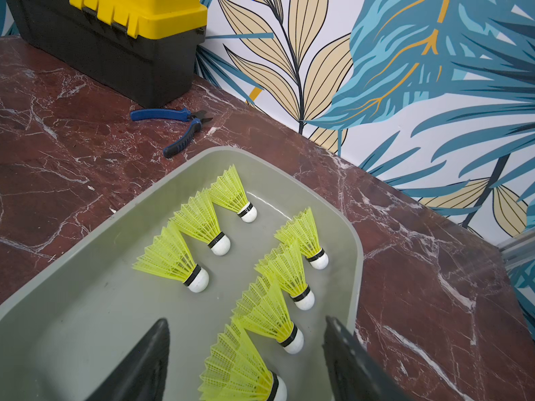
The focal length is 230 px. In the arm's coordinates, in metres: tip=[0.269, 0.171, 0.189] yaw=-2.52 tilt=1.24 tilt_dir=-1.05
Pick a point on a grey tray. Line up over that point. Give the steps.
Grey tray: at (54, 339)
Spot straight below the gripper: (197, 386)
Offset right in the picture ≈ -0.133 m
Offset up in the picture ≈ 0.027 m
Picture right, in the arm's axes = (cos(yaw), sin(yaw)) = (cos(-2.52), sin(-2.52)) = (-0.813, -0.582)
Picture up, in the arm's axes = (-sin(yaw), cos(yaw)) = (0.582, -0.813)
Move = offset right · picture right + offset up · picture up = -0.133 · (-0.813, -0.582) + 0.027 · (0.582, -0.813) = (0.124, 0.055) m
New position = tip + move = (0.269, 0.171) + (0.124, 0.055) = (0.393, 0.226) m
Length of the move = √(0.124² + 0.055²) = 0.136 m
Already lined up (within 0.02 m)? 0.136 ≥ 0.02, so no
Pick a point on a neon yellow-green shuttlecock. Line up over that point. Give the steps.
Neon yellow-green shuttlecock: at (300, 230)
Spot straight below the gripper: (197, 386)
Offset right in the picture ≈ 0.108 m
Offset up in the picture ≈ 0.156 m
Picture right, in the arm's axes = (cos(yaw), sin(yaw)) = (cos(-2.52), sin(-2.52)) = (-0.813, -0.582)
Picture up, in the arm's axes = (-sin(yaw), cos(yaw)) = (0.582, -0.813)
Move = offset right · picture right + offset up · picture up = 0.108 · (-0.813, -0.582) + 0.156 · (0.582, -0.813) = (0.003, -0.190) m
New position = tip + move = (0.269, 0.171) + (0.003, -0.190) = (0.272, -0.019) m
Length of the move = √(0.003² + (-0.190)²) = 0.190 m
Already lined up (within 0.02 m)? 0.190 ≥ 0.02, so no
